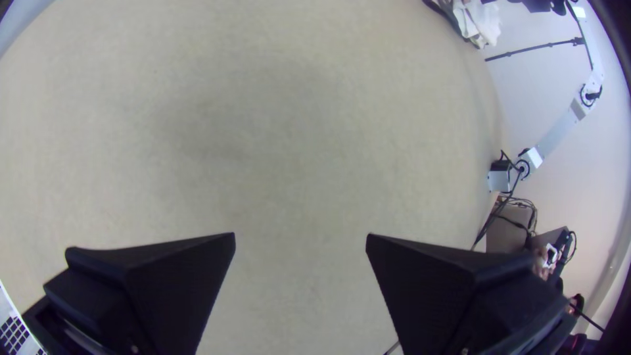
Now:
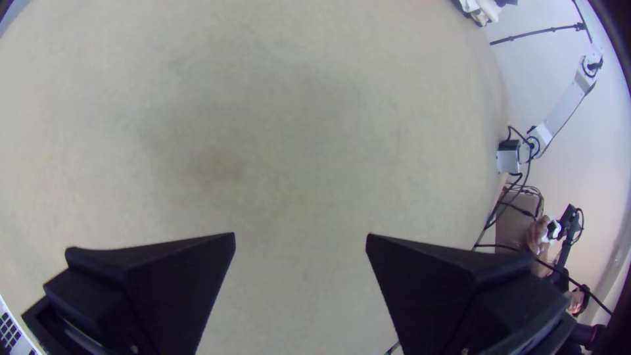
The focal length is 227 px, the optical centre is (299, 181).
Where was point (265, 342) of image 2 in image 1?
[278, 345]
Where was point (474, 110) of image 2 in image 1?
[468, 136]
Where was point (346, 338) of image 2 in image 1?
[347, 343]
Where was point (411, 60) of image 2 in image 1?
[410, 96]
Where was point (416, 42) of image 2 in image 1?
[416, 76]
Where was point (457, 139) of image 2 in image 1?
[450, 166]
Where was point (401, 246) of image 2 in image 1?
on the gripper
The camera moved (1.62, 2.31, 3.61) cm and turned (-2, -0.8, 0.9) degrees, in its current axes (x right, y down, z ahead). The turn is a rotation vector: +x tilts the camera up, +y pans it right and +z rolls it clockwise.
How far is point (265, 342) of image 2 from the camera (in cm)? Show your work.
Same point in image 1: (278, 345)
Lens distortion: too large to triangulate
Estimated depth ≈ 19.0 cm
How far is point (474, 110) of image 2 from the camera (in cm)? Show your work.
Same point in image 1: (468, 136)
Lens distortion: too large to triangulate
Estimated depth ≈ 31.9 cm
